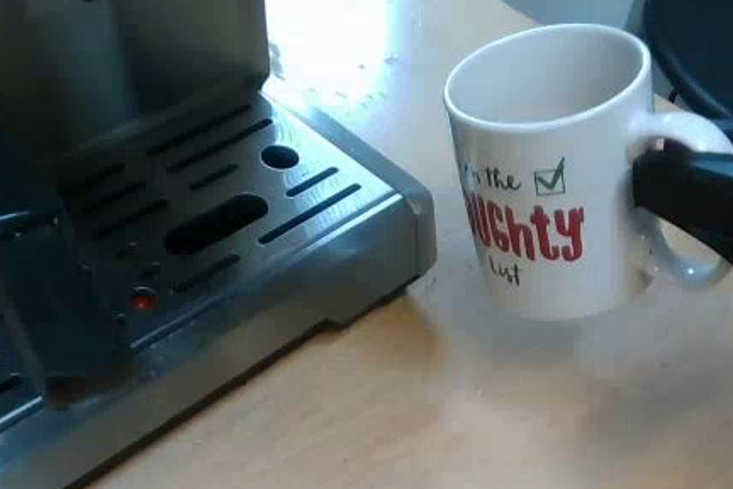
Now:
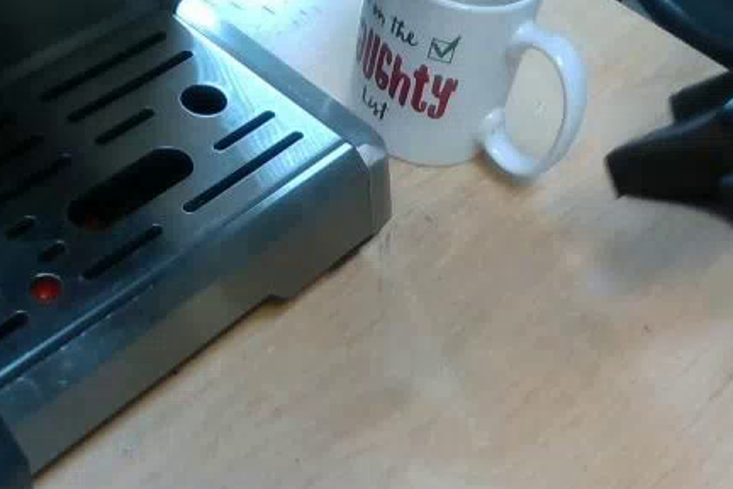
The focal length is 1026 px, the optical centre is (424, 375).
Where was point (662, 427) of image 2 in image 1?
[675, 449]
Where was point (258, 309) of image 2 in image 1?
[318, 334]
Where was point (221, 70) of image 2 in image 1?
[296, 134]
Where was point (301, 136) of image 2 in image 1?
[359, 187]
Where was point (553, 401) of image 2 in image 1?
[576, 422]
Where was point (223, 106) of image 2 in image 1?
[295, 162]
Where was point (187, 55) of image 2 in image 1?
[268, 122]
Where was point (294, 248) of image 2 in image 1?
[349, 280]
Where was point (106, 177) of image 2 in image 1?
[195, 215]
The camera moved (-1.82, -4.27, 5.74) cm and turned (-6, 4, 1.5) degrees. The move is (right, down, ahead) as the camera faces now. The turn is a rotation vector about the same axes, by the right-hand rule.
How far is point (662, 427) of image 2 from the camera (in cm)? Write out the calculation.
In image 1: (675, 449)
Lens distortion: small
With the camera's turn undone = (675, 449) rotated by (6, -4, -1.5) degrees = (600, 336)
Disparity in y = 336 - 427 = -91 px
Pixels from centre = 336 - 375 = -39 px
Depth = (focal length * move down - pixels from centre * move ahead) / disparity = (1026 * (-4.27) - (-39) * 5.74) / (-91) = (-4381.02 - (-223.86)) / (-91) = -4157.16 / (-91) = 45.7 cm
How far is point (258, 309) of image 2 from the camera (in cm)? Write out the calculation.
In image 1: (318, 334)
Lens distortion: small
With the camera's turn undone = (318, 334) rotated by (6, -4, -1.5) degrees = (241, 228)
Disparity in y = 228 - 309 = -81 px
Pixels from centre = 228 - 375 = -147 px
Depth = (focal length * move down - pixels from centre * move ahead) / disparity = (1026 * (-4.27) - (-147) * 5.74) / (-81) = (-4381.02 - (-843.78)) / (-81) = -3537.24 / (-81) = 43.7 cm
